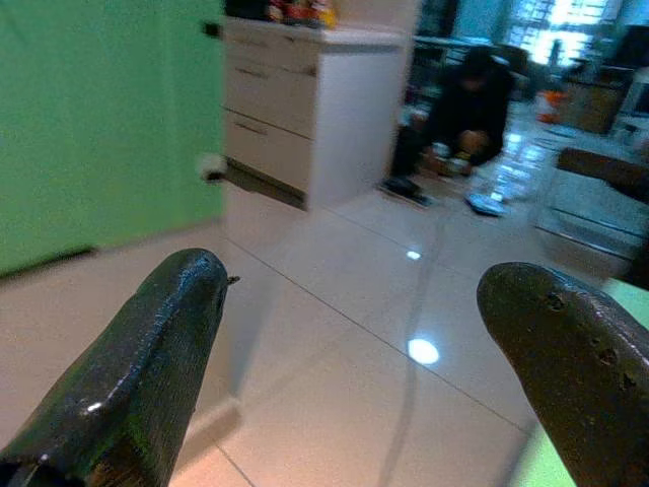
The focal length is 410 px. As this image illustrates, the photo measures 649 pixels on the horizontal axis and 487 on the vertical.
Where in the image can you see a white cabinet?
(303,113)

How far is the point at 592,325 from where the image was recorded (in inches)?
2.74

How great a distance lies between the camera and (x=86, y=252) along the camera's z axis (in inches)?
20.48

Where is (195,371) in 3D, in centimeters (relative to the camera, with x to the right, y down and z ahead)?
(-2.6, 2.6, 8.2)

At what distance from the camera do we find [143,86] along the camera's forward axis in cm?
48.5

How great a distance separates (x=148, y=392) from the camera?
0.062 m

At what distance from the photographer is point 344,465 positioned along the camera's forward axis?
843 millimetres

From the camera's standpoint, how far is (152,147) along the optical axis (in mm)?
523

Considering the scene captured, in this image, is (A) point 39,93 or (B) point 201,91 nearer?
(A) point 39,93

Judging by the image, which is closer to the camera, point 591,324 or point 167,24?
point 591,324

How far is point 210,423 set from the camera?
32.56 inches

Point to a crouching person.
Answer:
(472,95)

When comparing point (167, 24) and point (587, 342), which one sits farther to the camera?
point (167, 24)

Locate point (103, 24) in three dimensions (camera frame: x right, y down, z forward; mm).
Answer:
(-235, -234, 433)

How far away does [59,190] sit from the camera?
18.33 inches

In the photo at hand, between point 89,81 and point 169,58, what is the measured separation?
9.8cm

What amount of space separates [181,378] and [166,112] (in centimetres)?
51.4

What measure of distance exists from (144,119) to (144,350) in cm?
50.9

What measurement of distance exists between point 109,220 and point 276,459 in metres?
0.603
